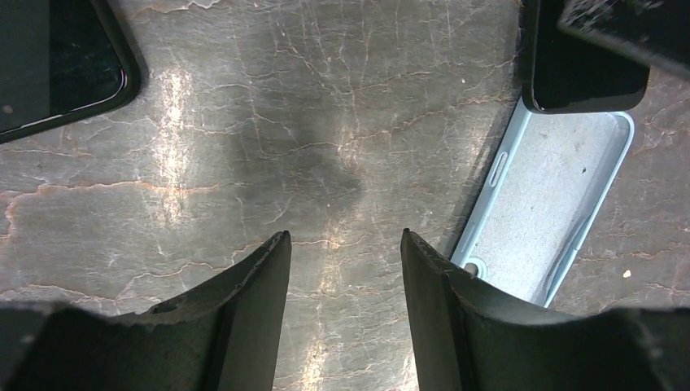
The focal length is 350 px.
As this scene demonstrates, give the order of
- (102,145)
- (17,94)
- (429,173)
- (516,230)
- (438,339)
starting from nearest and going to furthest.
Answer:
(438,339), (17,94), (102,145), (429,173), (516,230)

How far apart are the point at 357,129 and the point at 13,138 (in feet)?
0.446

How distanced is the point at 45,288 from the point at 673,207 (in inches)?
14.79

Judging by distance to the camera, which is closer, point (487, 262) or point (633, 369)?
point (633, 369)

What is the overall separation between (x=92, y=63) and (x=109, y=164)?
0.137 ft

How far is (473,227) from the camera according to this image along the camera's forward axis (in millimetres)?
205

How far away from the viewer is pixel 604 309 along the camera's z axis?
261 millimetres

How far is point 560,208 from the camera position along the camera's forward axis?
21.7cm

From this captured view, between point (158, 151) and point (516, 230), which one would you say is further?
point (516, 230)

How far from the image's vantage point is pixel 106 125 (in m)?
0.144

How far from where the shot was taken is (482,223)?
0.205 metres

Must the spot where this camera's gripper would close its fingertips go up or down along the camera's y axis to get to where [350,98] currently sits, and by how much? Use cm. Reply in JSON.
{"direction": "up", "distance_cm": 6.4}

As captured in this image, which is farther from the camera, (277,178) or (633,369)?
(277,178)

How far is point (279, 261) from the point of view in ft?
0.400

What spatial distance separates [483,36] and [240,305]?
0.545 ft

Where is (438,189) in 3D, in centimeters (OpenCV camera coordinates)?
(4.8, -0.4, 19.2)

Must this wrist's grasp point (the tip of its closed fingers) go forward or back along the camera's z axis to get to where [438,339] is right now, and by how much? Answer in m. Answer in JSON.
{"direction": "back", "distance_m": 0.061}

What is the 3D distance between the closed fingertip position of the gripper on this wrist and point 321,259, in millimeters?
43

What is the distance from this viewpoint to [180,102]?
0.485 feet

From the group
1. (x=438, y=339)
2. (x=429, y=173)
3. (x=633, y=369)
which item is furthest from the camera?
(x=429, y=173)

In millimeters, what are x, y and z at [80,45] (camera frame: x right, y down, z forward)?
(-97, -54, 125)

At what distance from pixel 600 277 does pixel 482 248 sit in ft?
0.348

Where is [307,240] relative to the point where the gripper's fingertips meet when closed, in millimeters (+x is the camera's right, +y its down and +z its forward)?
(-20, 4, 33)

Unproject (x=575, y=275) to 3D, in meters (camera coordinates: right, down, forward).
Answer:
(0.155, 0.055, 0.240)

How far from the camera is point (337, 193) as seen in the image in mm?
178

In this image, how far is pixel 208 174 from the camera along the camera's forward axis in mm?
160

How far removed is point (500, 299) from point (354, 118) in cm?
11.3
